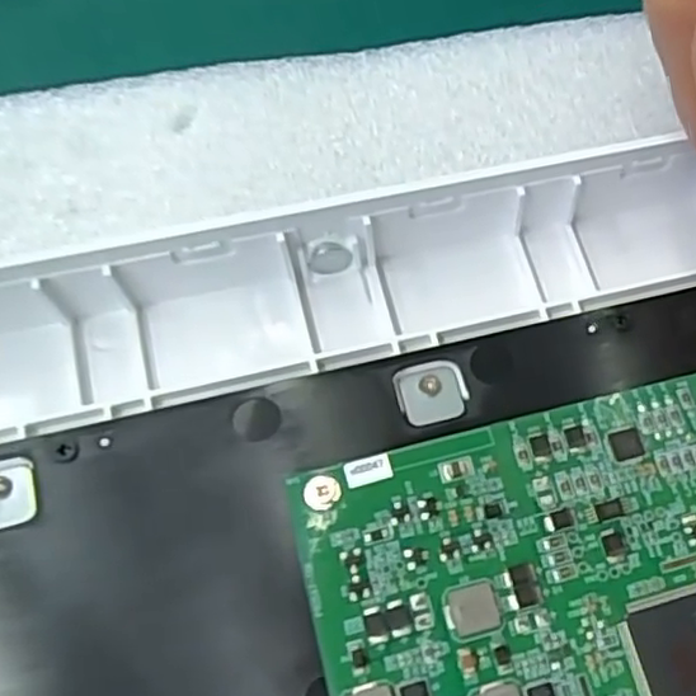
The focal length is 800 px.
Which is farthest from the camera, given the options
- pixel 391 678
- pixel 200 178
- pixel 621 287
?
pixel 200 178

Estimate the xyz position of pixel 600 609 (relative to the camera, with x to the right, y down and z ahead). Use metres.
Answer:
(0.038, 0.039, 0.113)

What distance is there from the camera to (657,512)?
119mm

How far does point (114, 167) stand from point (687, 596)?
135 millimetres

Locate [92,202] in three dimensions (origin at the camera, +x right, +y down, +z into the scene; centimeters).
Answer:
(-4.8, -2.7, 17.1)

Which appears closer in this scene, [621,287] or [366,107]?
[621,287]

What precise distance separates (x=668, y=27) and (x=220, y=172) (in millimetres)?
89

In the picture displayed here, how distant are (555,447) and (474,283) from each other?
0.131ft

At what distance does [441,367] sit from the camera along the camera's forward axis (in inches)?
5.54

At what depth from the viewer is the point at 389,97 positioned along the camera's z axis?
178 mm

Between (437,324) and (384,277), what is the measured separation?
1.4 centimetres

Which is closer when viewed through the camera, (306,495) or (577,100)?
(306,495)

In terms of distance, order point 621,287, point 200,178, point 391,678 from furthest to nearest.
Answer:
point 200,178, point 621,287, point 391,678

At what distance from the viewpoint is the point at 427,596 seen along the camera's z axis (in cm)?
11.7

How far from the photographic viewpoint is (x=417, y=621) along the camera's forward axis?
116 mm

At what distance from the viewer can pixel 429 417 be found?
0.137m

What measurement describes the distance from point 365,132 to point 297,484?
0.082 meters

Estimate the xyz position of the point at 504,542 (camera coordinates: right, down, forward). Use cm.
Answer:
(2.4, 3.0, 11.9)

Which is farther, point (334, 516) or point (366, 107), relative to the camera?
point (366, 107)

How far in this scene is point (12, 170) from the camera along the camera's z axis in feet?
0.572

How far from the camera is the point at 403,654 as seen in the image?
0.113m

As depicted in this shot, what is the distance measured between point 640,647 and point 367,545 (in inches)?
1.73

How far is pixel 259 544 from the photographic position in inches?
5.04
